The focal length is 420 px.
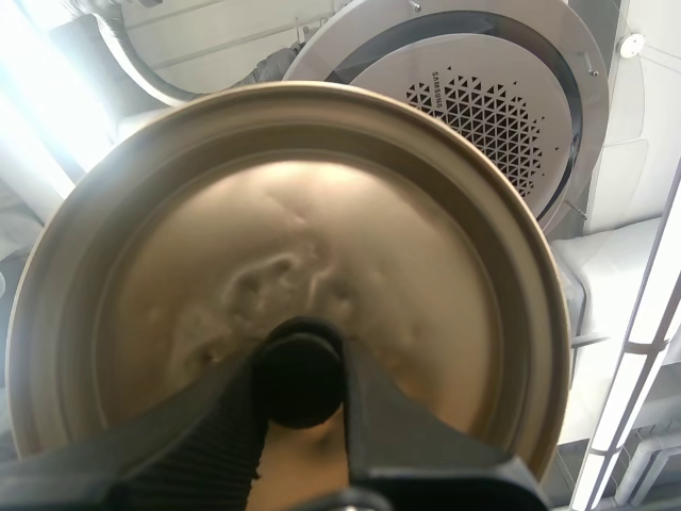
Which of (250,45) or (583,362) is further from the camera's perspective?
(583,362)

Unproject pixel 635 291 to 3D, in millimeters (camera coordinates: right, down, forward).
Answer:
(1335, 170, 1901)

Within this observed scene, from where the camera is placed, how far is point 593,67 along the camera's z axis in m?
1.025

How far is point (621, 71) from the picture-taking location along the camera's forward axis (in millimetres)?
1545

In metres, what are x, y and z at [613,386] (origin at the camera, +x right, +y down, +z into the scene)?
(1.439, 0.719, 2.222)

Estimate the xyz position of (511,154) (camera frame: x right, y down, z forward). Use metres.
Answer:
(0.453, -0.277, 1.145)

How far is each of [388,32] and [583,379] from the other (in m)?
2.279

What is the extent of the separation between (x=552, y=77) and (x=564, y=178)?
1.200 feet

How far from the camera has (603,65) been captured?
40.58 inches

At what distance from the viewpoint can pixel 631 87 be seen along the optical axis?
158.8cm

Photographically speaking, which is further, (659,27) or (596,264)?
(596,264)

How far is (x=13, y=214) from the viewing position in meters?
1.556

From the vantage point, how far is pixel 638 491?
4303mm

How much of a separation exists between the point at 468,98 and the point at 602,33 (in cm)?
76.8

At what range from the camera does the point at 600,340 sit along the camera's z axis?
209.4 centimetres

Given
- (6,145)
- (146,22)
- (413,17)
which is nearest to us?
(413,17)

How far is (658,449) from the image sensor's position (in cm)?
365.4

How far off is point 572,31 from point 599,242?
4.730 feet

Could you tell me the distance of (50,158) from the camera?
1.199 meters

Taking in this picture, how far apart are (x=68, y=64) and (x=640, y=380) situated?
2784 millimetres

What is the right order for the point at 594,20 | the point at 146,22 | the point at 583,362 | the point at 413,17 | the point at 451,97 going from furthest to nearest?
the point at 583,362, the point at 146,22, the point at 594,20, the point at 451,97, the point at 413,17

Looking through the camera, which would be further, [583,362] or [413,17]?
[583,362]

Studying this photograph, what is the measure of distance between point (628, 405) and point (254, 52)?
2.694 metres
